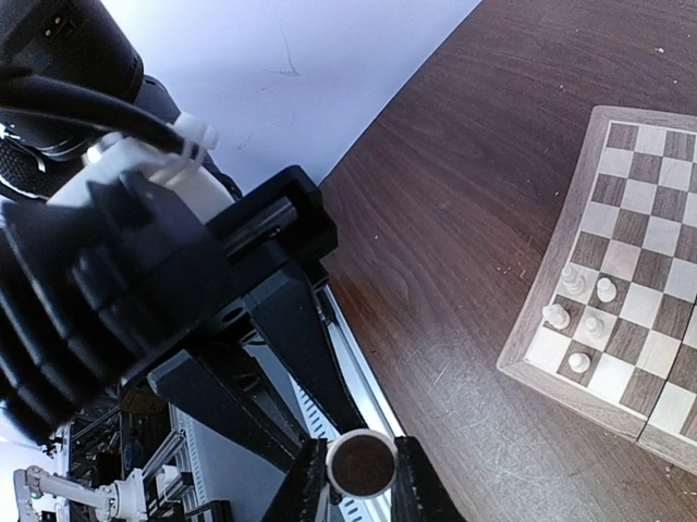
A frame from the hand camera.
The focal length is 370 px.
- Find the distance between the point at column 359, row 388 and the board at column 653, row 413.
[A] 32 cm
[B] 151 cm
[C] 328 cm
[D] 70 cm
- A
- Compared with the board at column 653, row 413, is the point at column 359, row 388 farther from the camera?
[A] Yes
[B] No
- A
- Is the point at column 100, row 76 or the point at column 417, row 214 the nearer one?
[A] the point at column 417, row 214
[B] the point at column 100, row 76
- B
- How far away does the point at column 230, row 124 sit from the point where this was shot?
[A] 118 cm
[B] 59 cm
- B
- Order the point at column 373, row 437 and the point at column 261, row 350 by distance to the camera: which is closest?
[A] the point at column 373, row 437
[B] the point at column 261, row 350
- A
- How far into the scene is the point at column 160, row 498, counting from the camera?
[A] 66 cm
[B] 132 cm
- A
